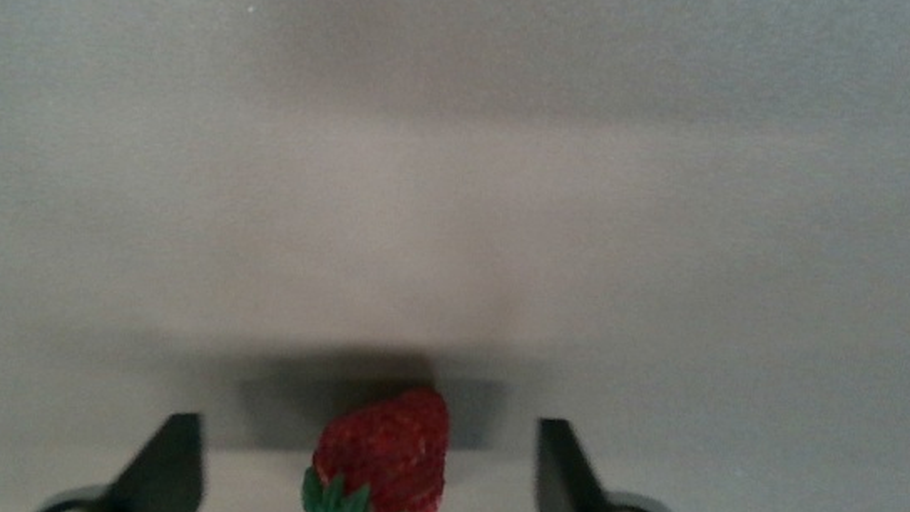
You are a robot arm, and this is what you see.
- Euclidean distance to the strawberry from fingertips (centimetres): 2.4
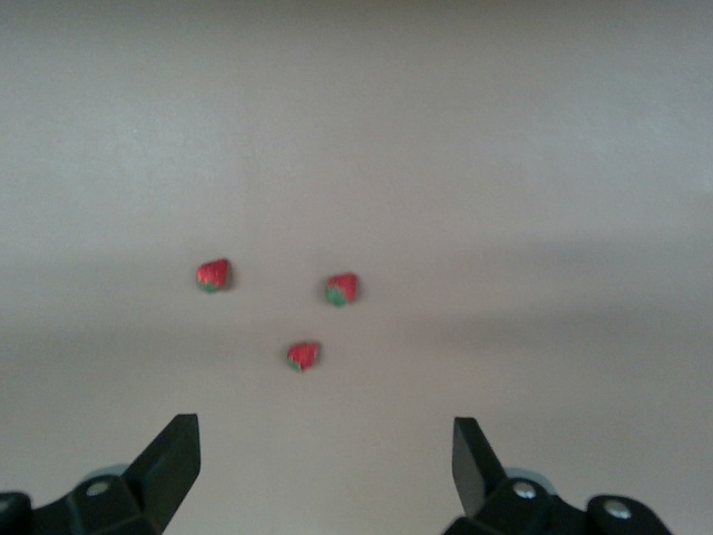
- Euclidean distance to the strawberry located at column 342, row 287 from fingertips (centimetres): 28.5
